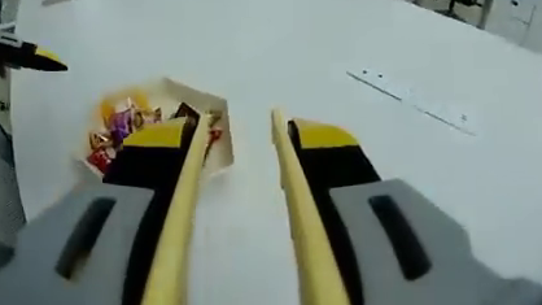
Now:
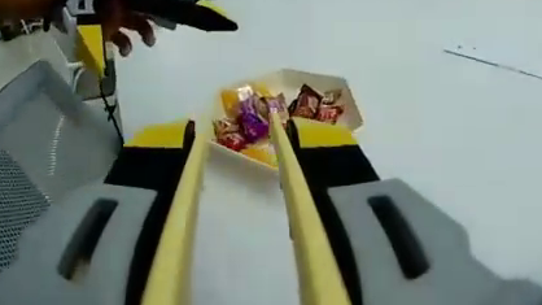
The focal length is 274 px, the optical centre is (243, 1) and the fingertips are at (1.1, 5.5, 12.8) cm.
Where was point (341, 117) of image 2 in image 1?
[217, 144]
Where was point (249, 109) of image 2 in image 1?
[123, 126]
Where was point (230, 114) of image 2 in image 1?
[107, 128]
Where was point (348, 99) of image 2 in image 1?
[225, 125]
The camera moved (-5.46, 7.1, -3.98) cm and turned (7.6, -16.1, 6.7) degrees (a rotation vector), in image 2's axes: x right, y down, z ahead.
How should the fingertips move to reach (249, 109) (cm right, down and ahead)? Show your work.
In image 1: (123, 126)
Lens distortion: too large to triangulate
Estimated depth ≈ 34.3 cm
Right of the camera ≈ 0.8 cm
Down from the camera ≈ 14.3 cm
From the fingertips = (right, down, depth) − fingertips = (0.8, 14.3, 34.3) − (1.1, 5.5, 12.8) = (-0.3, 8.8, 21.5) cm
Between the fingers? no
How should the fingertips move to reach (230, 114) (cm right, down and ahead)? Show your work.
In image 1: (107, 128)
Lens distortion: too large to triangulate
Estimated depth ≈ 36.6 cm
Right of the camera ≈ -1.9 cm
Down from the camera ≈ 16.1 cm
From the fingertips = (right, down, depth) − fingertips = (-1.9, 16.1, 36.6) − (1.1, 5.5, 12.8) = (-3.0, 10.6, 23.8) cm
Between the fingers? no
